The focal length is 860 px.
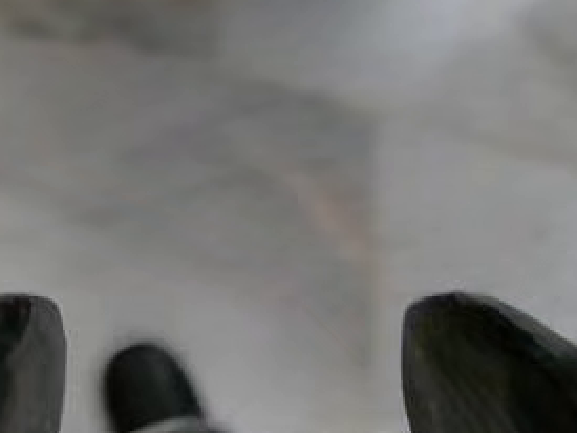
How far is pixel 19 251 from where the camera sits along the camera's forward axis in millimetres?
616

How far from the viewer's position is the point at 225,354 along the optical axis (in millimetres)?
636

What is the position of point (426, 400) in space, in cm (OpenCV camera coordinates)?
(1.6, 2.1, 10.0)

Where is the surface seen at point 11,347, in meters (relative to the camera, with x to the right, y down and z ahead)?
(-0.026, 0.012, 0.075)

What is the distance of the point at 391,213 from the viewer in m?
0.666

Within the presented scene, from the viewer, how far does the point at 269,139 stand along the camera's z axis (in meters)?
0.657

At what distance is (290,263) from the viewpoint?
0.650 metres

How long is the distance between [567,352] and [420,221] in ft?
1.948

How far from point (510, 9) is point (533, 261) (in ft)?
0.654

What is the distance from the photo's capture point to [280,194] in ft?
2.144

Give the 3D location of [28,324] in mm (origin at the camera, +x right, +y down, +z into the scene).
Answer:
(-27, 11, 84)

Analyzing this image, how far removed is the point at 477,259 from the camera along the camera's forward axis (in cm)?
67.4

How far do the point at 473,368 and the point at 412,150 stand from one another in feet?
1.958

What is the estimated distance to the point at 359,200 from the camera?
2.176 feet

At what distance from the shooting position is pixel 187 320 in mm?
633
